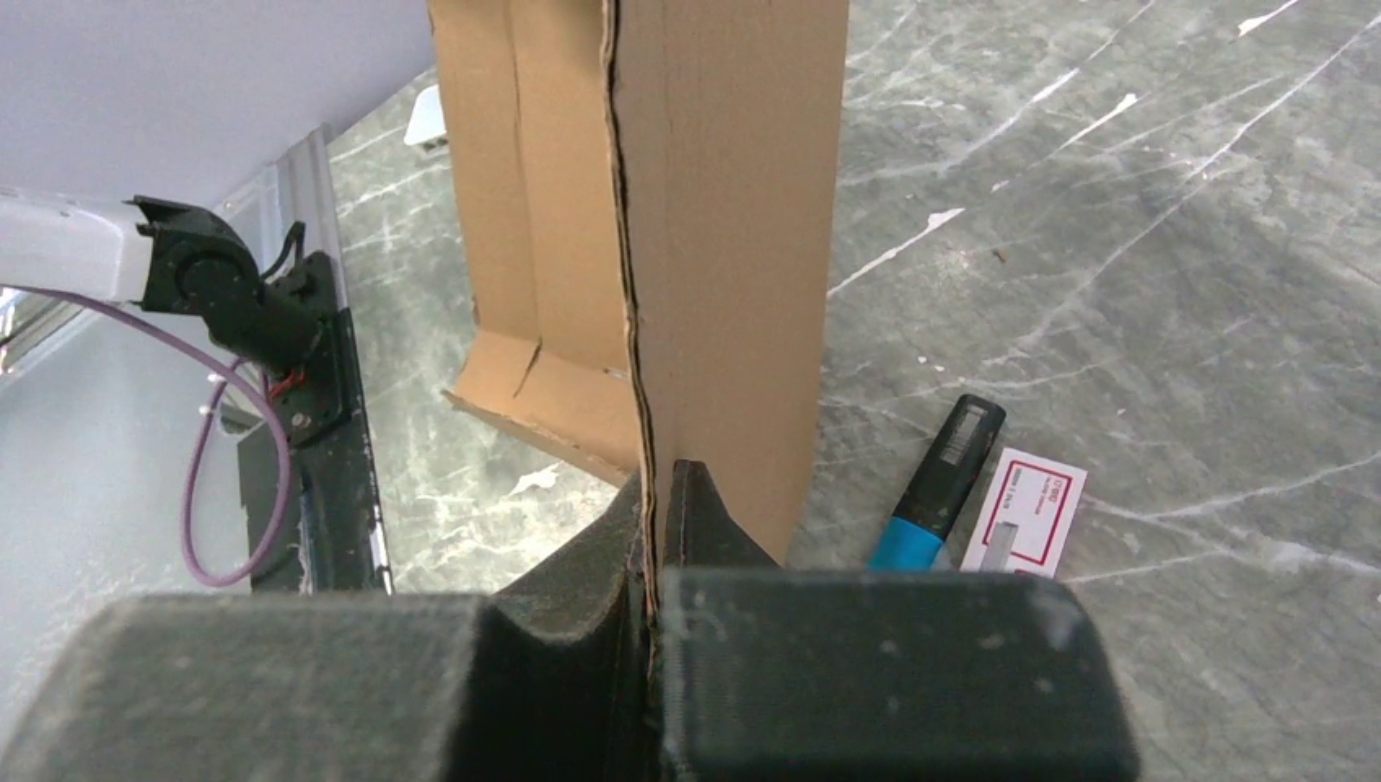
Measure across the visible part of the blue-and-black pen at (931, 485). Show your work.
Actual size ≈ 2.5 cm
Edge pixels: (914, 477), (964, 501)
Size in the image = √((964 - 914)² + (501 - 477)²) = 55 px
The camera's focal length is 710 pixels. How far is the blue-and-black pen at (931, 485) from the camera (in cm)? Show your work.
Distance from the camera = focal length · actual size / size in the image = 710 · 2.5 / 55 = 32.3 cm
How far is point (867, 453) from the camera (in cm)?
37.5
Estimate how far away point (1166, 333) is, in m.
0.340
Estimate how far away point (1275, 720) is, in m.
0.269
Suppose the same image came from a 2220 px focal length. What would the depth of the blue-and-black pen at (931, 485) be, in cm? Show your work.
Distance from the camera = focal length · actual size / size in the image = 2220 · 2.5 / 55 = 100.9 cm
